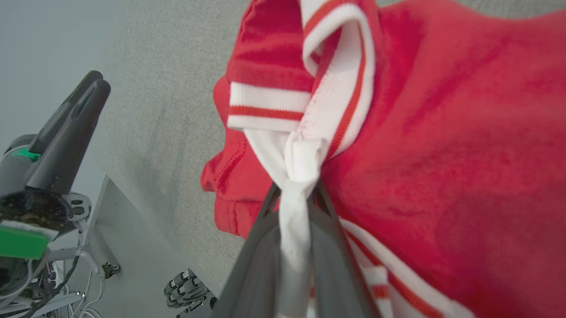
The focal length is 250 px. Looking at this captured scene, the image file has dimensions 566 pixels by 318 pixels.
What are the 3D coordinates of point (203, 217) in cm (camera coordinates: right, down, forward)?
(-6.2, 4.7, 19.9)

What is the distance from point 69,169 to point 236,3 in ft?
0.584

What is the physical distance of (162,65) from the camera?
257 mm

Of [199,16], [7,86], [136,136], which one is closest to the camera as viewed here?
[199,16]

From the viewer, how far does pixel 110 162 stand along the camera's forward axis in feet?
1.028

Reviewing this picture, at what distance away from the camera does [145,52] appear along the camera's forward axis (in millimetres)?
285

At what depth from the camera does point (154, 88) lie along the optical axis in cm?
25.9

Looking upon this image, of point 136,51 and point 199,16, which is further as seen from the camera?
point 136,51

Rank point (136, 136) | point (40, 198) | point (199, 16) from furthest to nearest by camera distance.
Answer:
point (136, 136), point (199, 16), point (40, 198)

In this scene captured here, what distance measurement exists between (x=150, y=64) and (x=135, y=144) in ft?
0.291

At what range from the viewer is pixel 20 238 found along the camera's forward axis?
6.17 inches

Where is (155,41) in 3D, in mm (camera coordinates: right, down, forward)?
(-139, -129, 274)

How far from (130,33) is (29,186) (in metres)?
0.245

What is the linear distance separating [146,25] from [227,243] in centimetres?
27.5

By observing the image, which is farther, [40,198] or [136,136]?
[136,136]

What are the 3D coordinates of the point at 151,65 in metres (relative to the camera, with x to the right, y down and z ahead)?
(-0.142, -0.101, 0.271)

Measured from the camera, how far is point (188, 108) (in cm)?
22.1

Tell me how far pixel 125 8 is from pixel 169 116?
0.239m

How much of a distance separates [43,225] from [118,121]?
6.54 inches

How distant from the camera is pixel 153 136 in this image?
25.0cm

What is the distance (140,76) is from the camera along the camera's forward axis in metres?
0.282

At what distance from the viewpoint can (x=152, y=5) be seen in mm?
297

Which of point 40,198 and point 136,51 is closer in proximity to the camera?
point 40,198
